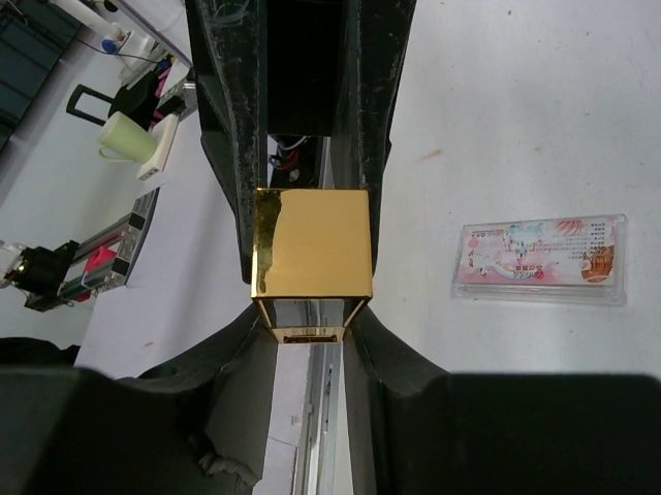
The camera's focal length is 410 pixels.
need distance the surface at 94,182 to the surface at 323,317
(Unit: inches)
95.4
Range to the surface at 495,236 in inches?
12.8
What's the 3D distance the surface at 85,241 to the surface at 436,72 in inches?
36.9
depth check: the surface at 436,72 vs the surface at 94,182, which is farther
surface at 94,182
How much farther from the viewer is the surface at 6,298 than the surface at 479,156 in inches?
59.3
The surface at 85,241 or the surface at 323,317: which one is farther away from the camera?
surface at 85,241
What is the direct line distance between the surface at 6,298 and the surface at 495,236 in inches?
90.5
